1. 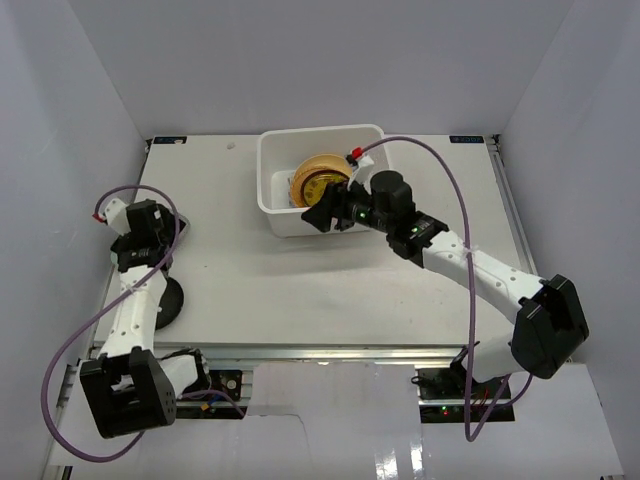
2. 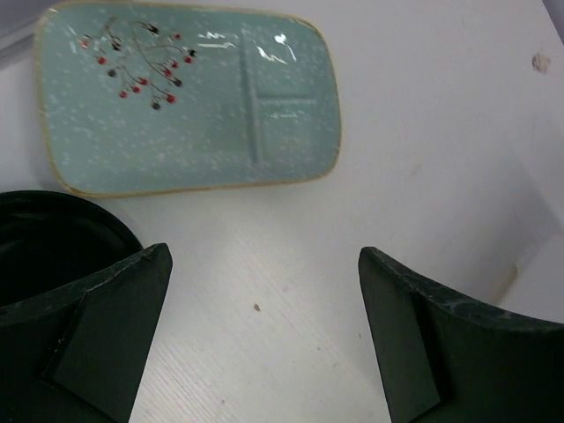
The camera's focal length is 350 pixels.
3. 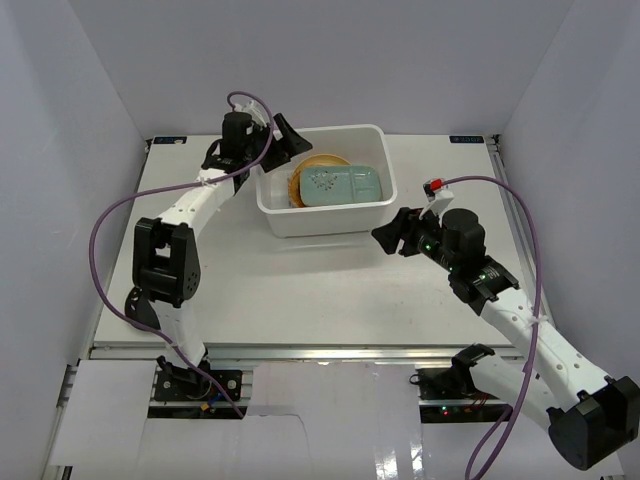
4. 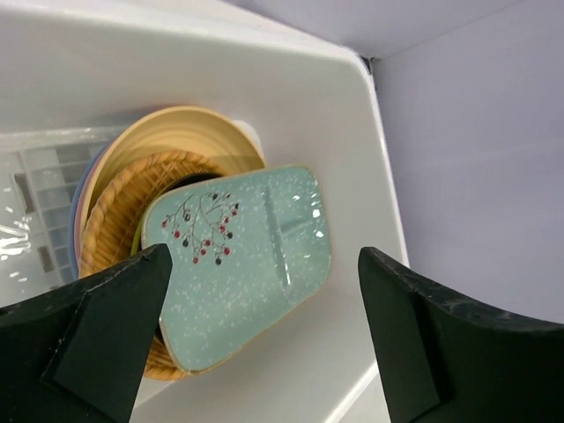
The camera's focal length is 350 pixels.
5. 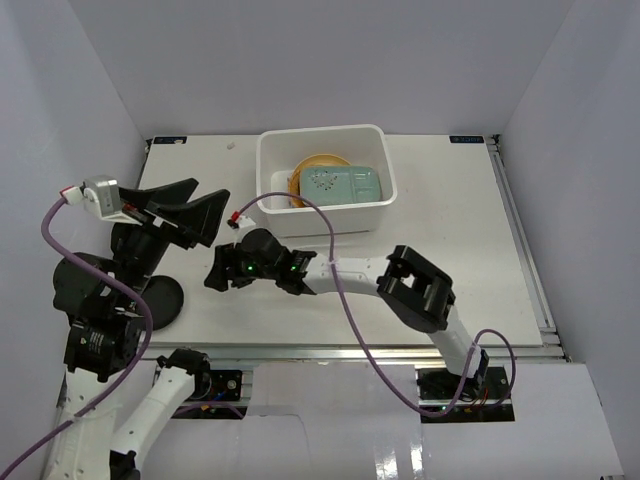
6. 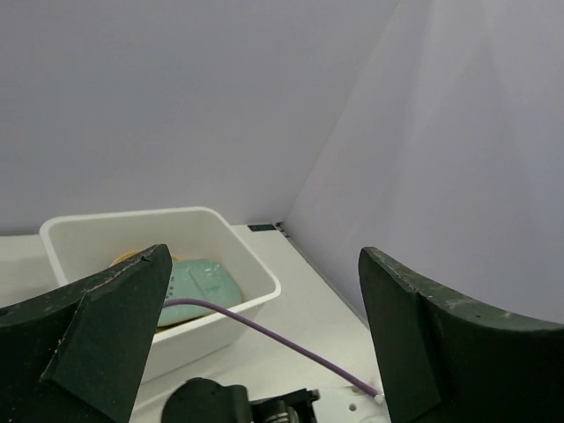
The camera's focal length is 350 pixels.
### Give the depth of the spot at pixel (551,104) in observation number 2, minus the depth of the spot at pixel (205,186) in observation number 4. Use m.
0.147

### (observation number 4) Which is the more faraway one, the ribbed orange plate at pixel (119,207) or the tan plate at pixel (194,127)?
tan plate

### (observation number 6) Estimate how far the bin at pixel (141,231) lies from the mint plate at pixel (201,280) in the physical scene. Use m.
0.152

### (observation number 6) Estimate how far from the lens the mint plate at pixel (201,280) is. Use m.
0.686

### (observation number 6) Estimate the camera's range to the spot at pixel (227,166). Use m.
0.914

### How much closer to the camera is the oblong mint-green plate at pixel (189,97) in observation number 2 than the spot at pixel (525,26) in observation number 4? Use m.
0.305

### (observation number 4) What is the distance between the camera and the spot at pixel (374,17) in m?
0.533

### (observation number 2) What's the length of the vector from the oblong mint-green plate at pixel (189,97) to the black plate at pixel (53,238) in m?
0.143

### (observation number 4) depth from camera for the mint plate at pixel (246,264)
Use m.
0.302

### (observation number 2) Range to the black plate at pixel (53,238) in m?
0.236

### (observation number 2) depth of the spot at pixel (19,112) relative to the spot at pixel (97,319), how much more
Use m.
0.146

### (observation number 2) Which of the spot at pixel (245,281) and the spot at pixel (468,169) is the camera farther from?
spot at pixel (468,169)

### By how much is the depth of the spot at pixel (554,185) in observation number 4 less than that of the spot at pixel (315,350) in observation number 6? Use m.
0.198

